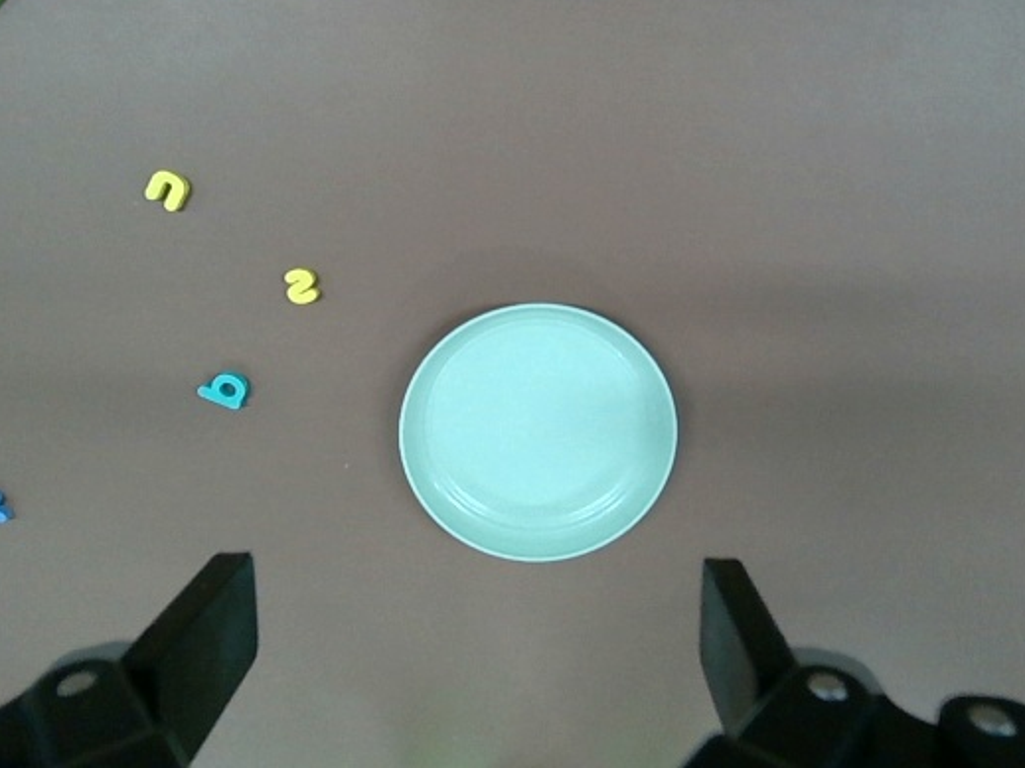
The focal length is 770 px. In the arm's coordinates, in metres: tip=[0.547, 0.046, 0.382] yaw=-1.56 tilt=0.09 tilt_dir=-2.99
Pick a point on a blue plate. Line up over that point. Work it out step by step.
Blue plate: pixel (538, 417)
Spot straight below the gripper: (507, 268)
Offset right in the picture ~ 0.020 m
Offset up in the picture ~ -0.112 m
Picture right, in the arm's axes = (cos(yaw), sin(yaw)) = (cos(-1.56), sin(-1.56)) = (0.011, -1.000)
Picture up, in the arm's axes = (-sin(yaw), cos(yaw)) = (1.000, 0.011)
Move = offset right * picture right + offset up * picture up = 0.020 * (0.011, -1.000) + (-0.112) * (1.000, 0.011) = (-0.112, -0.021) m
New position = tip + move = (0.547, 0.046) + (-0.112, -0.021) = (0.435, 0.025) m
Length of the move = sqrt((-0.112)**2 + (-0.021)**2) = 0.114 m
Lined up before the move (within 0.02 m)? 0.114 >= 0.02, so no
